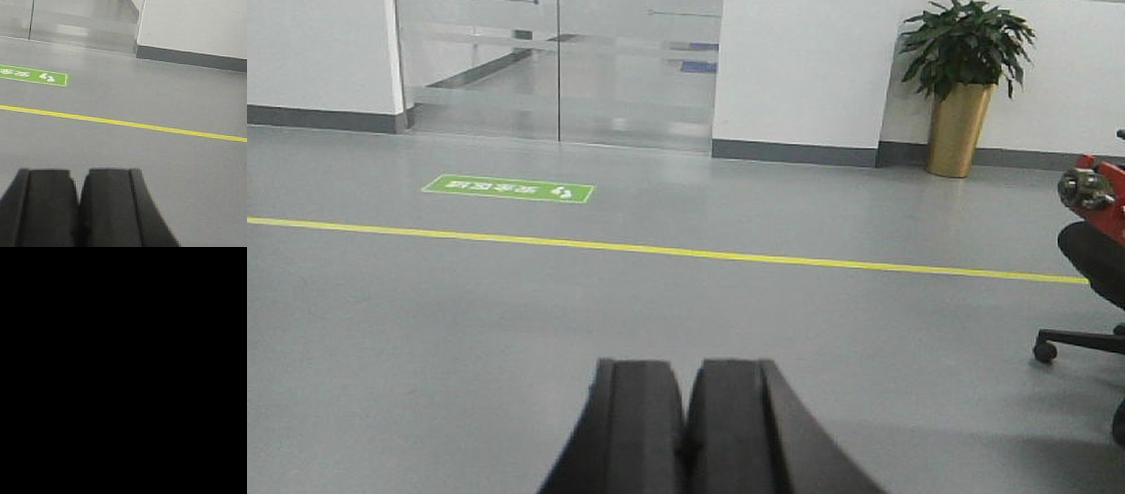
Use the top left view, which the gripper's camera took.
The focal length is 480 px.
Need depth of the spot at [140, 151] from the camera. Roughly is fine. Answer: That's 239cm.
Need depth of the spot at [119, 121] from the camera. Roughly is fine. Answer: That's 269cm.
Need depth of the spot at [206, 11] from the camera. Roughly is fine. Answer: That's 394cm.
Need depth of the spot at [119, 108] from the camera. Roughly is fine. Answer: That's 287cm.
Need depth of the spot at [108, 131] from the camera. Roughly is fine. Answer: That's 254cm.
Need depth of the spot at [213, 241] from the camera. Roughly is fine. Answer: That's 183cm.
